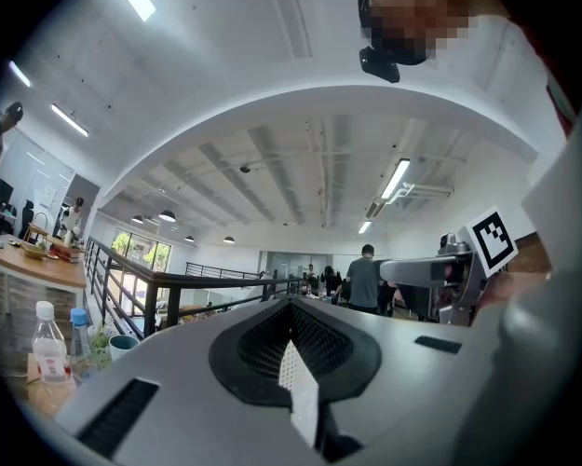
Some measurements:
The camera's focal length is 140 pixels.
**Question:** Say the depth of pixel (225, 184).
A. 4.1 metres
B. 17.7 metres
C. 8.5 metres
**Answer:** A

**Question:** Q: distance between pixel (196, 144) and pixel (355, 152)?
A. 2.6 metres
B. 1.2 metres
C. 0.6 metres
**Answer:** A

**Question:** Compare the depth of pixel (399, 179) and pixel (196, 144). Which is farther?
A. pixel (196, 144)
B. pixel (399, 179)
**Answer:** B

